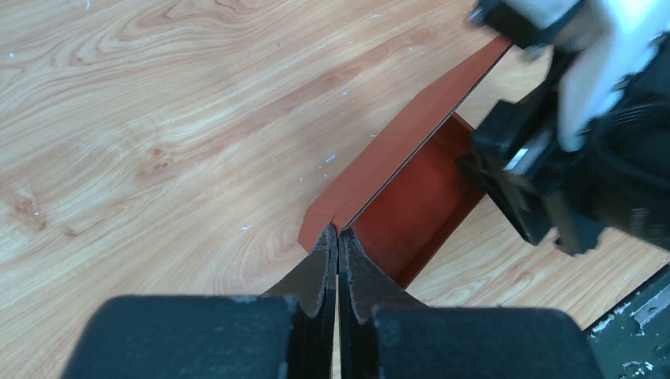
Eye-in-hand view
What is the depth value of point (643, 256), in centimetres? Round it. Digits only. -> 27
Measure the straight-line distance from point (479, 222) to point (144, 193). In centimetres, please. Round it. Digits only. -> 25
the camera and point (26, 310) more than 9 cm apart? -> Yes.
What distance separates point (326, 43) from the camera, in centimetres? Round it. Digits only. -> 27
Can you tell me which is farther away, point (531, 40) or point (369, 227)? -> point (369, 227)
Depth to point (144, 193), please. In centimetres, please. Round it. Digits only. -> 24
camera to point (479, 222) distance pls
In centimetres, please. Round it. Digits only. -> 26
